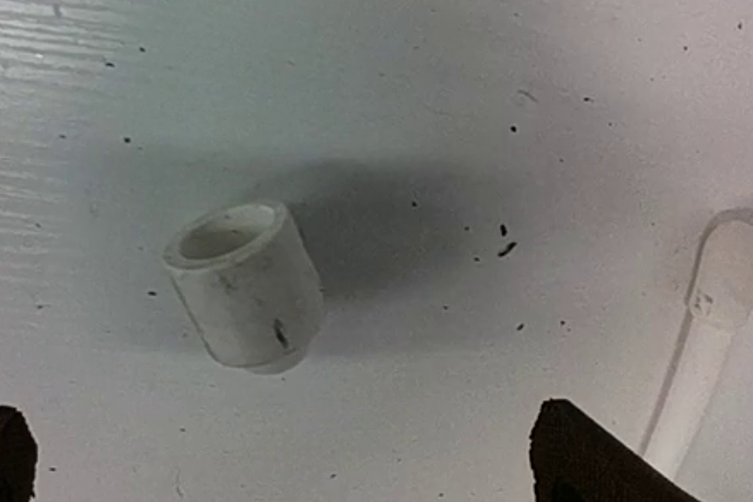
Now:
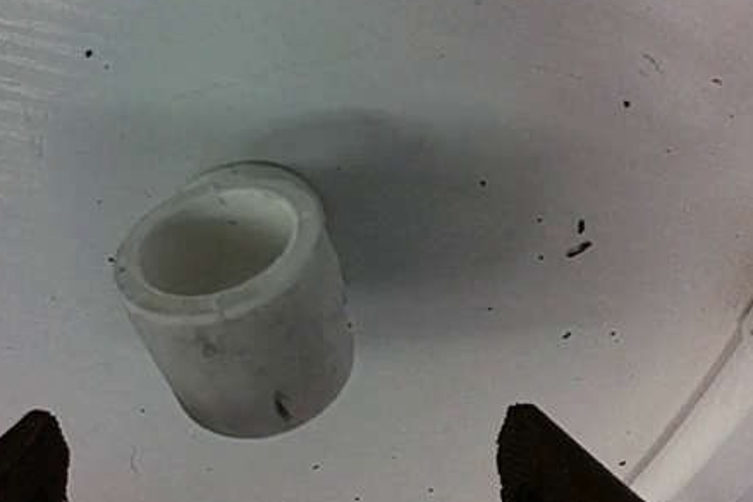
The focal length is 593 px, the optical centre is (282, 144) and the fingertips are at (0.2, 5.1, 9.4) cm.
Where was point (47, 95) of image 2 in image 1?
[99, 172]
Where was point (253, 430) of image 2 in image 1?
[263, 355]
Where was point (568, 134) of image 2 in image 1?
[471, 159]
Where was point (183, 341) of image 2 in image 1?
[211, 284]
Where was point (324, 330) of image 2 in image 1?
[300, 278]
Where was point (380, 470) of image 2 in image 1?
[390, 475]
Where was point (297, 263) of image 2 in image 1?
[275, 229]
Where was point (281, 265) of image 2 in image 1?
[266, 232]
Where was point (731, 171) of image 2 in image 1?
[625, 169]
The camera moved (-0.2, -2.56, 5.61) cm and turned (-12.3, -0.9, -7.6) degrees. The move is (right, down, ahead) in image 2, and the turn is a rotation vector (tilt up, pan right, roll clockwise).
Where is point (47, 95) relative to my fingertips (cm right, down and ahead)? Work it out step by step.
In image 1: (99, 172)
Lens distortion: small
Corrected for the turn = (99, 172) rotated by (12.3, 0.9, 7.6) degrees = (112, 20)
Shift in y = 20 - 95 = -75 px
Pixels from centre = 20 - 144 = -124 px
Depth = (focal length · move down - pixels from centre · move ahead) / shift = (593 · (-2.56) - (-124) · 5.61) / (-75) = (-1518.08 - (-695.64)) / (-75) = -822.44 / (-75) = 11.0 cm
Right of the camera ≈ -4.6 cm
Down from the camera ≈ -1.0 cm
Offset = (right, down, depth) - fingertips = (-4.6, -1.0, 11.0) - (0.2, 5.1, 9.4) = (-4.8, -6.1, 1.6) cm
Would closing now pinch that exact spot? no
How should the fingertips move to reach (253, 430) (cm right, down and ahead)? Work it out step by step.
In image 1: (263, 355)
Lens distortion: large, but it has little effect on this depth
Corrected for the turn = (263, 355) rotated by (12.3, 0.9, 7.6) degrees = (255, 217)
Shift in y = 217 - 430 = -213 px
Pixels from centre = 217 - 144 = 73 px
Depth = (focal length · move down - pixels from centre · move ahead) / shift = (593 · (-2.56) - 73 · 5.61) / (-213) = (-1518.08 - 409.53) / (-213) = -1927.61 / (-213) = 9.0 cm
Right of the camera ≈ -0.5 cm
Down from the camera ≈ 4.8 cm
Offset = (right, down, depth) - fingertips = (-0.5, 4.8, 9.0) - (0.2, 5.1, 9.4) = (-0.7, -0.3, -0.4) cm
Would closing now pinch that exact spot? yes
